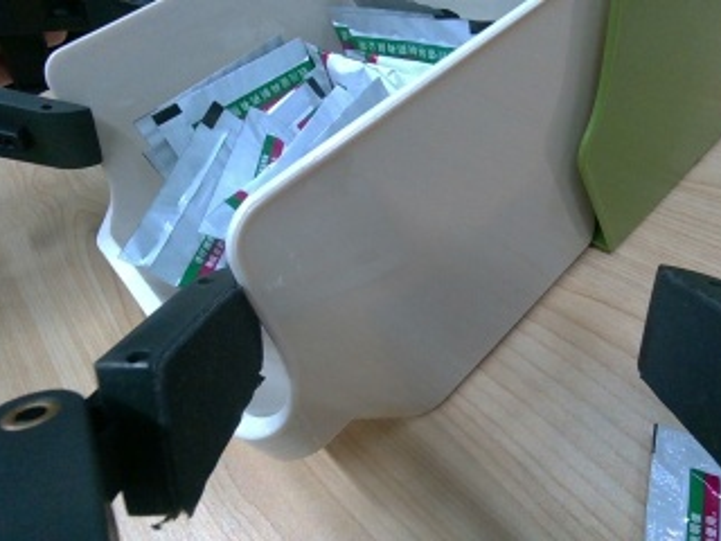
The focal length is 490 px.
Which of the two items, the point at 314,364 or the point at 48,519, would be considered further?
the point at 314,364

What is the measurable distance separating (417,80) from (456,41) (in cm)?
9.9

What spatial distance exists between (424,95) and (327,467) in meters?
0.13

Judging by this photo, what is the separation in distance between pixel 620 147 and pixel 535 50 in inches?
2.32

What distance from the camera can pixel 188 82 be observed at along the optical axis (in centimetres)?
18.9

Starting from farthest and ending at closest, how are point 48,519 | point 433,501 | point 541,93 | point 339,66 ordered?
point 339,66 > point 433,501 > point 541,93 > point 48,519

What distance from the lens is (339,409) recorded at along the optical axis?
118 millimetres

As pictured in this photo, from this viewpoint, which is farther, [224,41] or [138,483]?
[224,41]

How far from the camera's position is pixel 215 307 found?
7.6 cm

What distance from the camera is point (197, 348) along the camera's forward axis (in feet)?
0.23

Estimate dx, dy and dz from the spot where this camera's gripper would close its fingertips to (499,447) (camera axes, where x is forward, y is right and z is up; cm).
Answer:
(4.4, 2.6, -5.1)

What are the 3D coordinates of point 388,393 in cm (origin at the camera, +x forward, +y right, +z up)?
(13.8, 0.8, -3.5)

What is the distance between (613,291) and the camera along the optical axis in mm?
181

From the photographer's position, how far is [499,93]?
97 mm

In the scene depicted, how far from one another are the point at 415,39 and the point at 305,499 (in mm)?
166

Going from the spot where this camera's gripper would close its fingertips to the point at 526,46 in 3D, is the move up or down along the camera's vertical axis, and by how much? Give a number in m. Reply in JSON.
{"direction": "up", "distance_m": 0.054}

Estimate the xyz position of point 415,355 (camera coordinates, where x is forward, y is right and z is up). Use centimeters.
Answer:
(13.7, 1.6, -2.4)

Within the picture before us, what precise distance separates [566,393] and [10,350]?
0.842ft

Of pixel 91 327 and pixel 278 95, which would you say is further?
pixel 91 327

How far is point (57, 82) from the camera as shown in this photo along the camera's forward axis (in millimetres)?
168

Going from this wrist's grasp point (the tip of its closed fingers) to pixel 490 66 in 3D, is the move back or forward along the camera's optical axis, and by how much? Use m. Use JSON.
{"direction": "back", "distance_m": 0.019}

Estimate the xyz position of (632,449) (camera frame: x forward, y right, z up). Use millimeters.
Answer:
(143, 83, -55)

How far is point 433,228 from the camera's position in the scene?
0.347 feet

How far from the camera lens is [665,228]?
19.3cm

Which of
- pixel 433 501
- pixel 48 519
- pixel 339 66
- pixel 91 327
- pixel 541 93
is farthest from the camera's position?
pixel 91 327

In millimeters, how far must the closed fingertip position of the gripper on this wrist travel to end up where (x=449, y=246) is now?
14

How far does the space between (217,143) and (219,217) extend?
0.04m
